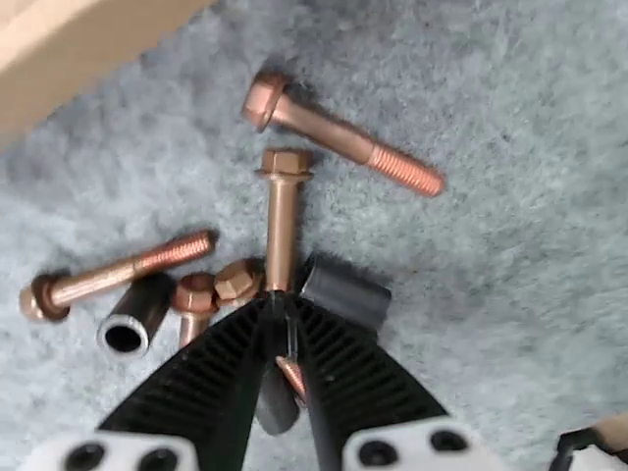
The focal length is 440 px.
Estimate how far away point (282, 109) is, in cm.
15.0
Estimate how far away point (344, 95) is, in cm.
15.7
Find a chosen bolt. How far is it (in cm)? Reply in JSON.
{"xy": [192, 299], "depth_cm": 17.2}
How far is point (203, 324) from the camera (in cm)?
18.0
